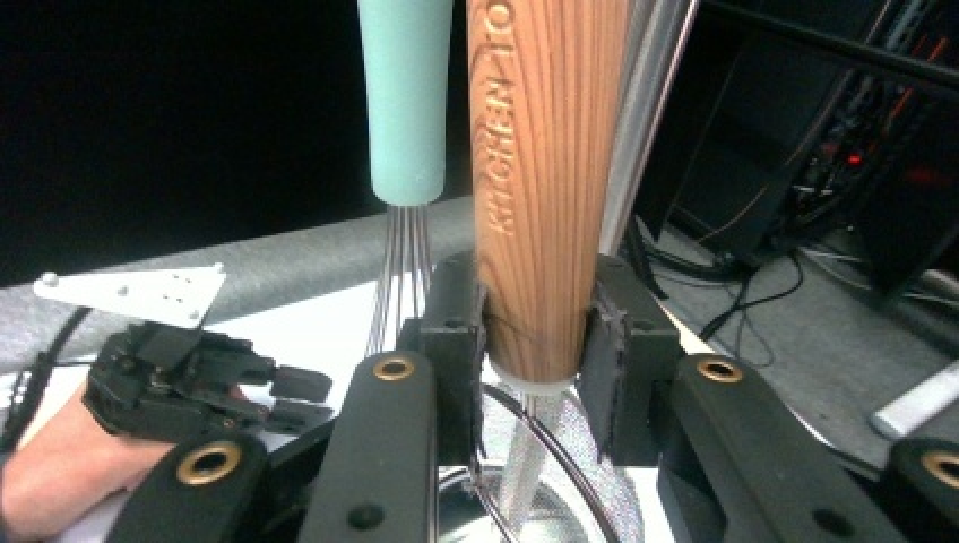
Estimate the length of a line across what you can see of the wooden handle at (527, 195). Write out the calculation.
Real span ~ 2.1 cm
Endpoints: (476, 195), (602, 195)
Apparent span = 602 - 476 = 126 px
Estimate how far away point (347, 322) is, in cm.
47.4
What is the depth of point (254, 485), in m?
0.055
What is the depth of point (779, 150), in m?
1.298
